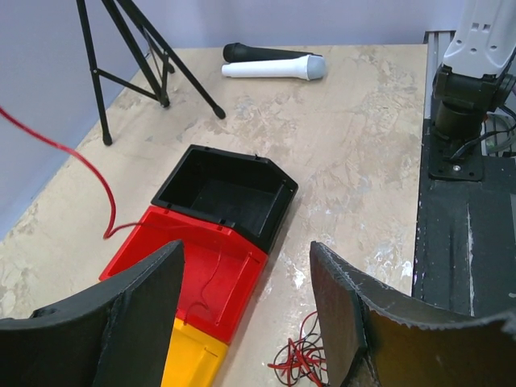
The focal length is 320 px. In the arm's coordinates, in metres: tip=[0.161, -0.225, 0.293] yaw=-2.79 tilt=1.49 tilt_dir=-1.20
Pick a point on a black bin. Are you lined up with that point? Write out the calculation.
Black bin: pixel (243, 193)
Going straight down, the gripper lands at: (308, 355)
Error right in the image ≈ -0.086 m
Error up in the image ≈ 0.251 m
Image right, in the arm's axes = (cos(yaw), sin(yaw)) = (cos(-2.79), sin(-2.79)) = (-0.939, -0.344)
Image up, in the arm's axes = (-sin(yaw), cos(yaw)) = (0.344, -0.939)
Move = error right * image right + error up * image up = -0.086 * (-0.939, -0.344) + 0.251 * (0.344, -0.939) = (0.167, -0.206) m
Goal = tip + move = (0.161, -0.225) + (0.167, -0.206) = (0.328, -0.431) m
Length of the move = sqrt(0.167^2 + (-0.206)^2) = 0.265 m
Lined up (within 0.02 m)? 0.265 >= 0.02, so no
